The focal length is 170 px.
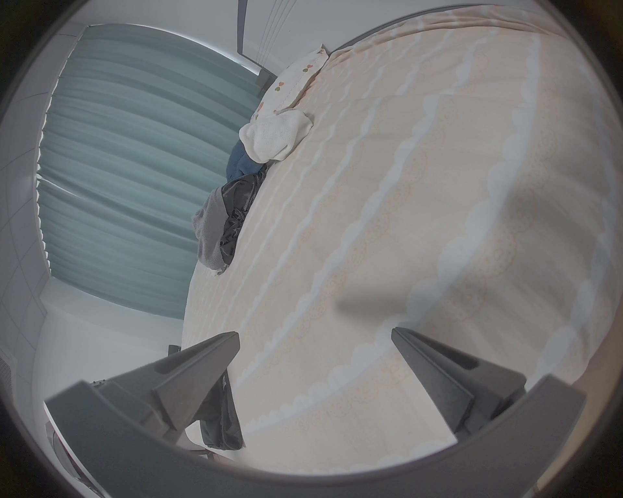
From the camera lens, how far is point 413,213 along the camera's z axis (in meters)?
0.104

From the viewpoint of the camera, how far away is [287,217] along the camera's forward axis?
0.803 feet

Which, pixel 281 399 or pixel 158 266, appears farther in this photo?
pixel 158 266

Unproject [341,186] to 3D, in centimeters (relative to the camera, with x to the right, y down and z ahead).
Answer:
(3.3, -6.7, 17.2)

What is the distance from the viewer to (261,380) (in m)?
0.178

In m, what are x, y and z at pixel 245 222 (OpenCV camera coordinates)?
(-0.171, -0.070, 0.423)

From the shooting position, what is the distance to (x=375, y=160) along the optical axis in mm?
144

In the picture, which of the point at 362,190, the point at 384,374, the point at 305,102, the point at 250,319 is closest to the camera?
the point at 384,374

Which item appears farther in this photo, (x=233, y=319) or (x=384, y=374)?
(x=233, y=319)

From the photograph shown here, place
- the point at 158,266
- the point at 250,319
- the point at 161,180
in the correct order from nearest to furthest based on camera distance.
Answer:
the point at 250,319 < the point at 161,180 < the point at 158,266

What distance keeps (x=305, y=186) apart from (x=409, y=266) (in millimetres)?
184

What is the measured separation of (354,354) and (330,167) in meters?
0.201

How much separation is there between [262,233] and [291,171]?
126 mm

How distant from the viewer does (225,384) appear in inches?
9.69

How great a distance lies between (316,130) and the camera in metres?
0.274

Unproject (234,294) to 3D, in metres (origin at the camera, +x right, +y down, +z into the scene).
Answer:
(-0.162, 0.096, 0.330)

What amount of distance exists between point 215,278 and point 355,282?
0.538 m

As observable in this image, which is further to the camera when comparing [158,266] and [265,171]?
[158,266]

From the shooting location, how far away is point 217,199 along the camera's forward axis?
1.289 ft

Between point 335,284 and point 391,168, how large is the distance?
111 mm

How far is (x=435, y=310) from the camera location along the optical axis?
0.077m

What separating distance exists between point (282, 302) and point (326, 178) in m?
0.160

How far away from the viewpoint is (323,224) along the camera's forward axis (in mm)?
177
